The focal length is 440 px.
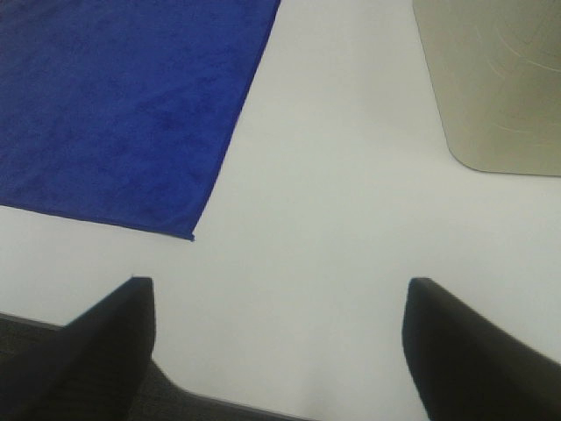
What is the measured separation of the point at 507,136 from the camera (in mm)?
369

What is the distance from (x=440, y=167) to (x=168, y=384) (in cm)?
30.0

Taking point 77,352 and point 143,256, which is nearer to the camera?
point 77,352

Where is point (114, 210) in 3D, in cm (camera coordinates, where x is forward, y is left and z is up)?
(37.6, 14.2, -1.3)

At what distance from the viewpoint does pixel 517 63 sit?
316 millimetres

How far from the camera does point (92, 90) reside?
1.489 feet

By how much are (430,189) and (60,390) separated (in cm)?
37.6

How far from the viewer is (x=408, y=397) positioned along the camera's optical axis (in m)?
0.297

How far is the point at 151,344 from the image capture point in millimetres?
118

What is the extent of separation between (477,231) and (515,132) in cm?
8.8

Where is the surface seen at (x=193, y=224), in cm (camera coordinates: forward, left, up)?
(37.3, 7.4, -2.4)

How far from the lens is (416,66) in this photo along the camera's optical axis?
1.665 feet

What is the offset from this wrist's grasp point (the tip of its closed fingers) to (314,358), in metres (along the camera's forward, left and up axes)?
(0.191, -0.023, -0.084)

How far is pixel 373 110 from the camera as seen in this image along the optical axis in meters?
0.463

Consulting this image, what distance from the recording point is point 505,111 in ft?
1.148

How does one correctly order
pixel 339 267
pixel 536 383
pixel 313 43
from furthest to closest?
pixel 313 43 → pixel 339 267 → pixel 536 383

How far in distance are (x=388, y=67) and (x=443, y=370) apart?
0.452m

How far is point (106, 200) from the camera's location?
0.382 meters

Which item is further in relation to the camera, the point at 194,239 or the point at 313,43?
the point at 313,43

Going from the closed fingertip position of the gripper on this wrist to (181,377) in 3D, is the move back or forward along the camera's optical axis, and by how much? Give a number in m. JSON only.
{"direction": "forward", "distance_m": 0.181}

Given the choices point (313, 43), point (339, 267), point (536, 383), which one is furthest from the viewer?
point (313, 43)

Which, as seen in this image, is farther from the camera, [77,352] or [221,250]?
[221,250]

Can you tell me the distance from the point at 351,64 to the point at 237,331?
1.087 feet

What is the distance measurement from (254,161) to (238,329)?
16.1 centimetres

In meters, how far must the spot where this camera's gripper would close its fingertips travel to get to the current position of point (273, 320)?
0.215

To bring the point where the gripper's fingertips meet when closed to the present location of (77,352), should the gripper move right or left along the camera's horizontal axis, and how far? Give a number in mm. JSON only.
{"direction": "left", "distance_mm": 38}

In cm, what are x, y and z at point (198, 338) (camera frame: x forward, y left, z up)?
(31.7, 5.9, -10.3)
